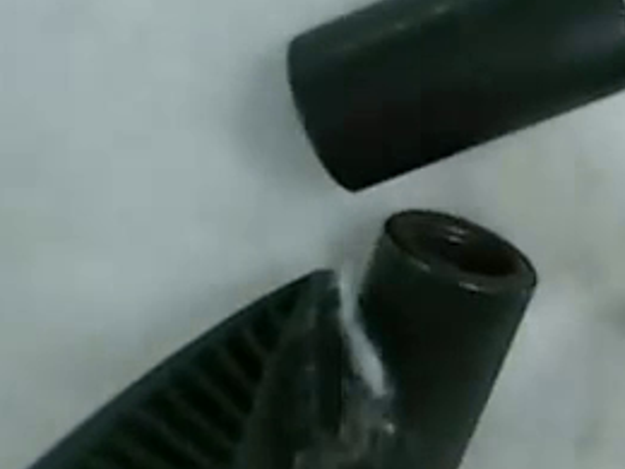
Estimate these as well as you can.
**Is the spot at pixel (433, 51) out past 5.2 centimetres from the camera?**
Yes.

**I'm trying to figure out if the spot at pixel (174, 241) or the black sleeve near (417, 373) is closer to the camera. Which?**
The black sleeve near (417, 373).

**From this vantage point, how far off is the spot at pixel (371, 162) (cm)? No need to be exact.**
13 centimetres.

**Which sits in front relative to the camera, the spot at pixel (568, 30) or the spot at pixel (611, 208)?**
The spot at pixel (568, 30).

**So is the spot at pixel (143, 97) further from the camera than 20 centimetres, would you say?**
No.

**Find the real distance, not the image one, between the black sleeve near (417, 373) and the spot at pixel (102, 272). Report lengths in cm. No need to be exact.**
5 centimetres.

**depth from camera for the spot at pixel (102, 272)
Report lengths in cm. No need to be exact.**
16 centimetres.

